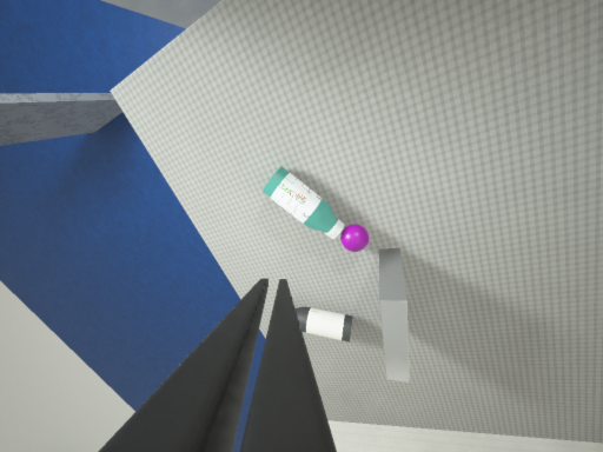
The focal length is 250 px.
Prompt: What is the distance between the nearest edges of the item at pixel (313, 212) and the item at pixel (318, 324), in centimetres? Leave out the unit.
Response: 17

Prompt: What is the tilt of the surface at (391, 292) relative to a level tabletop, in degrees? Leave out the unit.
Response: 90

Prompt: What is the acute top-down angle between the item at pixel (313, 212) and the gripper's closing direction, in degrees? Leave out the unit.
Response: 33

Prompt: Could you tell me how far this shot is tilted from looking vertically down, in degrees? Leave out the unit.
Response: 32

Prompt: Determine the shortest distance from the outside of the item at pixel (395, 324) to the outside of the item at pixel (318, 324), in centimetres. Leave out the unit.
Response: 6

